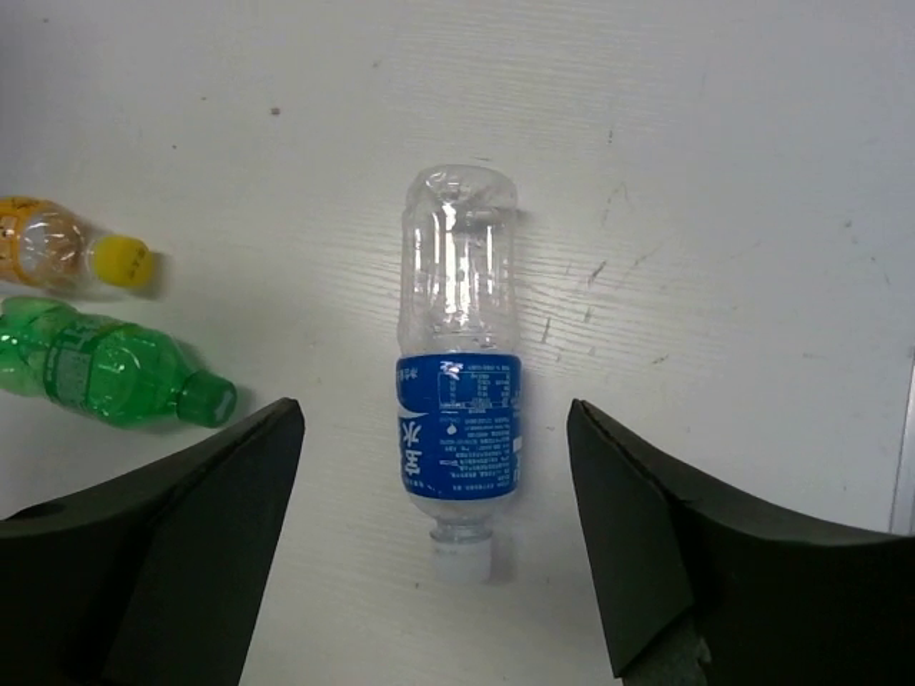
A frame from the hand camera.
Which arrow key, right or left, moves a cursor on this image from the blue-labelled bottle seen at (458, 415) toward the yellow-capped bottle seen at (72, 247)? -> Left
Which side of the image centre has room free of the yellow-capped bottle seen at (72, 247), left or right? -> Right
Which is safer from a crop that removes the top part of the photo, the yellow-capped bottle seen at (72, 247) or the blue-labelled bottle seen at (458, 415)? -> The blue-labelled bottle
